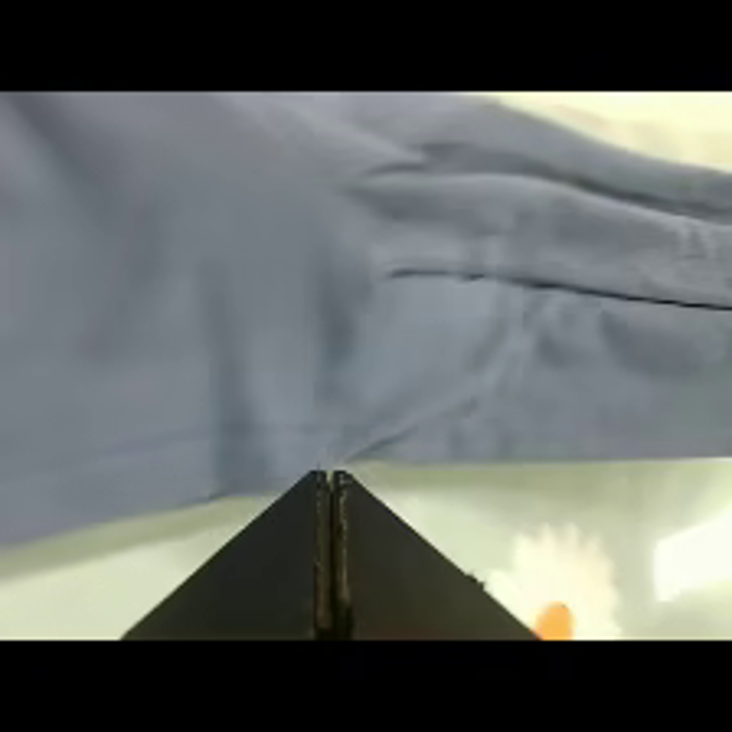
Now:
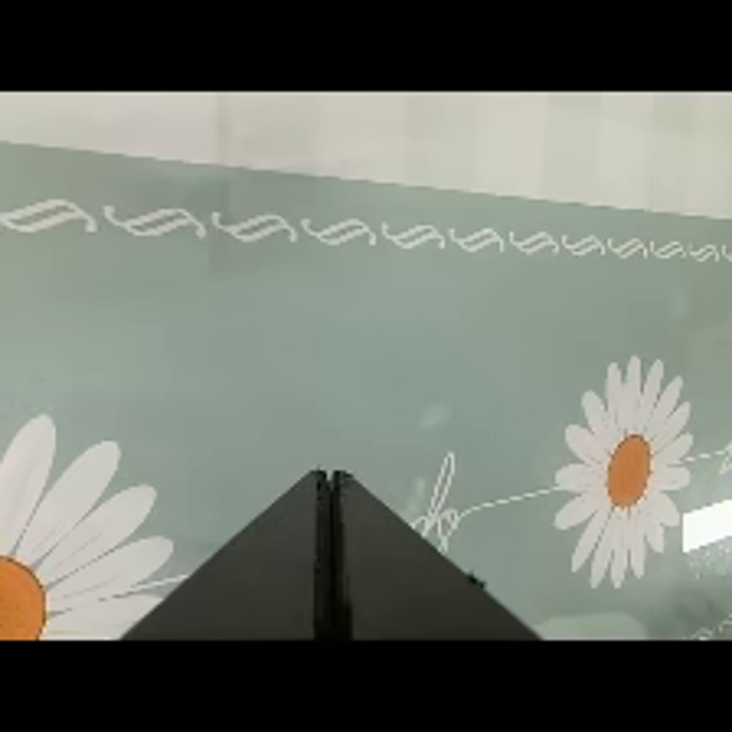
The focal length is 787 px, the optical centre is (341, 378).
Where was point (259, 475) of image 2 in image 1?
out of view
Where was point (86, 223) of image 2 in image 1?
out of view
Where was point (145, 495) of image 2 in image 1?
out of view
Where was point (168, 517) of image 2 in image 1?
out of view
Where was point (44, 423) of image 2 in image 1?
out of view
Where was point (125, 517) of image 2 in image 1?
out of view
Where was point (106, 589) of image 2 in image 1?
out of view
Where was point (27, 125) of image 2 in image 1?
out of view
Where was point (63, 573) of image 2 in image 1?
out of view
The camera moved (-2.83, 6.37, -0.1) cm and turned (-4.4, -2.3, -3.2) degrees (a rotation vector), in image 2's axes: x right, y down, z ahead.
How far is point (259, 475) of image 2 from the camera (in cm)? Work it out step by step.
Same point in image 1: out of view, so can't triangulate
Depth by eye ≈ 27.5 cm
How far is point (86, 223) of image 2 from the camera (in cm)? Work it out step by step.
Same point in image 1: out of view, so can't triangulate
Depth by eye ≈ 23.0 cm
